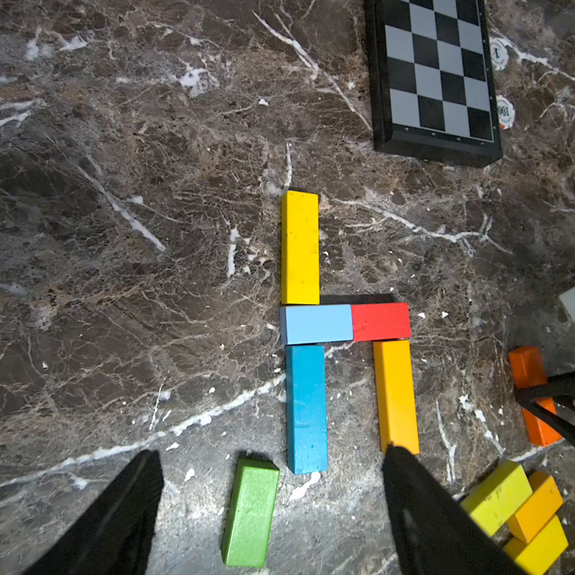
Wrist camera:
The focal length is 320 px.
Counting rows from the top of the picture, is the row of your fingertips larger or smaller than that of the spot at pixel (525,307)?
The row number is larger for the fingertips.
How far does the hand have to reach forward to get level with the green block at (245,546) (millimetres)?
Roughly 61 mm.
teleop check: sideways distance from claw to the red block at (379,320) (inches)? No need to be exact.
It comes to 4 in to the right.
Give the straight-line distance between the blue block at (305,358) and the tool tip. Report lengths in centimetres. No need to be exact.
Around 17 cm to the blue block at (305,358).
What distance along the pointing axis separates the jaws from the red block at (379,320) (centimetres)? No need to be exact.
Still 18 cm.
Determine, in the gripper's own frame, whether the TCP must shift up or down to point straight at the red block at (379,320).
In the tool frame, pointing straight at the red block at (379,320) requires the gripper to move down.
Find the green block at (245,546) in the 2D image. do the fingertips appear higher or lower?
The fingertips are higher in the 2D image.
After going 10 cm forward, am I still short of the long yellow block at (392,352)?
Yes.
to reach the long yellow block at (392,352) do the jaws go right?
Yes.
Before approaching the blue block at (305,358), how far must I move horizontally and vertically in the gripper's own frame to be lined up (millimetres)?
To center the blue block at (305,358) on the tool axis, the gripper moves 31 mm to the right and 82 mm down.
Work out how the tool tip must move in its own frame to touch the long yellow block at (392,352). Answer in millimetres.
It's 109 mm to the right, 94 mm down and 163 mm forward in the gripper's frame.
